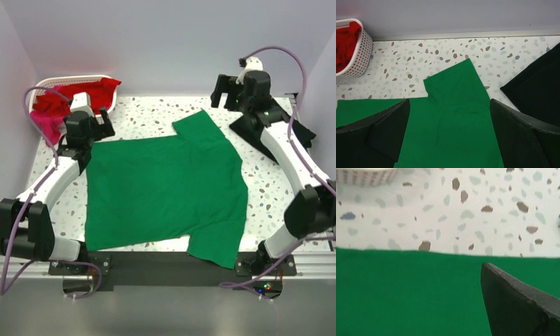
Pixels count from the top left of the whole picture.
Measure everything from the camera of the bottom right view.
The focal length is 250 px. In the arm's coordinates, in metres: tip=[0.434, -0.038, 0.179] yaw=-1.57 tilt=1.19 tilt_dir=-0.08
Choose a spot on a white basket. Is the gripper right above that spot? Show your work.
White basket: pixel (338, 169)
Spot straight below the gripper: (384, 293)
Offset right in the image ≈ -0.062 m
Offset up in the image ≈ 0.131 m
Image right, in the arm's axes = (cos(yaw), sin(yaw)) = (cos(-1.57), sin(-1.57)) = (0.001, -1.000)
Image up, in the arm's axes = (-sin(yaw), cos(yaw)) = (1.000, 0.001)
Move = offset right × image right + offset up × image up = -0.062 × (0.001, -1.000) + 0.131 × (1.000, 0.001) = (0.131, 0.062) m
Goal = tip + move = (0.434, -0.038) + (0.131, 0.062) = (0.565, 0.024) m
Length of the move = √(0.131² + 0.062²) = 0.145 m
Lined up (within 0.02 m)? 0.145 ≥ 0.02, so no
